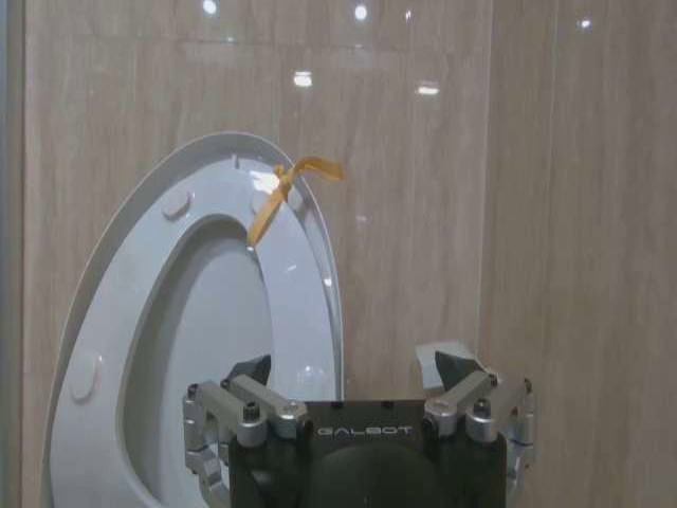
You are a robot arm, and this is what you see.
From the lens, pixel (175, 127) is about 78 cm away.
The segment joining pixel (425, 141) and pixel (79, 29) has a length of 82 cm.
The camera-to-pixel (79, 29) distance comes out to 79 cm.
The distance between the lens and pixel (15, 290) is 77 cm.
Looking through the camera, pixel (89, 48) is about 79 cm away.
